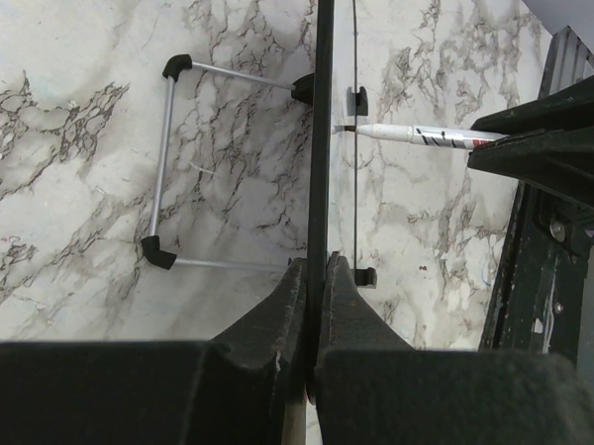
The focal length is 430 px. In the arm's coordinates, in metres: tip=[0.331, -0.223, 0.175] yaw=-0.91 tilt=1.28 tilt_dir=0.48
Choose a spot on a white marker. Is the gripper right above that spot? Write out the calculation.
White marker: at (415, 133)
Going straight down, the gripper lands at: (199, 316)
Gap right in the image ≈ 0.065 m
Gap up in the image ≈ 0.081 m
Image right, in the arm's axes = (cos(yaw), sin(yaw)) = (cos(-0.91), sin(-0.91)) = (0.614, -0.790)
Image up, in the arm's axes = (-sin(yaw), cos(yaw)) = (0.790, 0.614)
Move = gap right · image right + gap up · image up = 0.065 · (0.614, -0.790) + 0.081 · (0.790, 0.614) = (0.104, -0.002) m
Goal = tip + move = (0.331, -0.223) + (0.104, -0.002) = (0.435, -0.225) m
Length of the move = √(0.104² + (-0.002)²) = 0.104 m
Lined up (within 0.02 m)? 0.104 ≥ 0.02, so no
